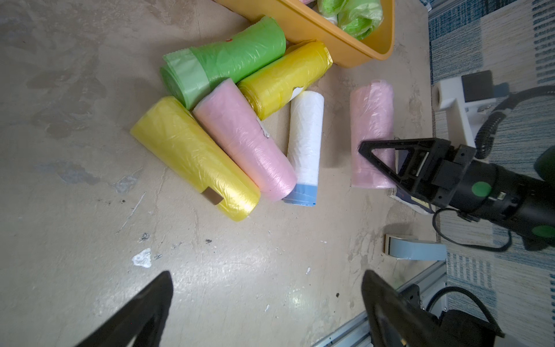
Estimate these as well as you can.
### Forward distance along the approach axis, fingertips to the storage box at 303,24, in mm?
~218 millimeters

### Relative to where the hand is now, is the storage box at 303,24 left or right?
right

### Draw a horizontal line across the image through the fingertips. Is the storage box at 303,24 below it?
no

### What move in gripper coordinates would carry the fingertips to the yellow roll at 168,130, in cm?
8 centimeters to the left; 4 centimeters up; 10 centimeters forward

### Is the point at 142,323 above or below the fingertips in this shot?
below

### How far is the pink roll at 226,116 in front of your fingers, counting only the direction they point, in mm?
~127 millimeters

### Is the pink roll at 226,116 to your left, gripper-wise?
yes

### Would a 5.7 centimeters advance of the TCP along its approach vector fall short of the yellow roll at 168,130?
yes

